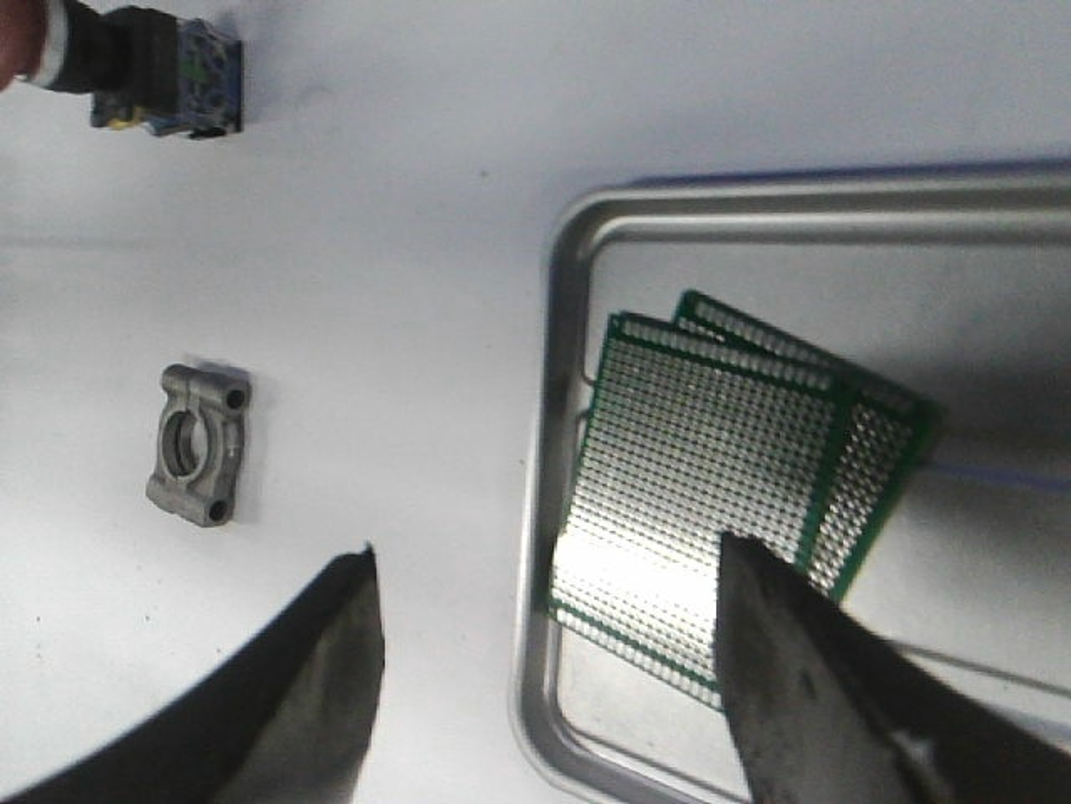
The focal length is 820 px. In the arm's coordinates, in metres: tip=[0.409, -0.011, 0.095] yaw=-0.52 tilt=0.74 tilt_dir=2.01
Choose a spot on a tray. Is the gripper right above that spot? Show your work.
Tray: at (931, 277)
Where the gripper would land: (765, 531)
Error right in the picture ≈ 0.036 m
Error up in the picture ≈ 0.053 m
Picture right, in the arm's axes = (cos(yaw), sin(yaw)) = (cos(-0.52), sin(-0.52)) = (0.868, -0.497)
Picture up, in the arm's axes = (-sin(yaw), cos(yaw)) = (0.497, 0.868)
Move = error right × picture right + error up × picture up = 0.036 × (0.868, -0.497) + 0.053 × (0.497, 0.868) = (0.058, 0.028) m
New position = tip + move = (0.409, -0.011) + (0.058, 0.028) = (0.467, 0.017) m
Length of the move = √(0.058² + 0.028²) = 0.064 m
Lined up (within 0.02 m)? 0.064 ≥ 0.02, so no
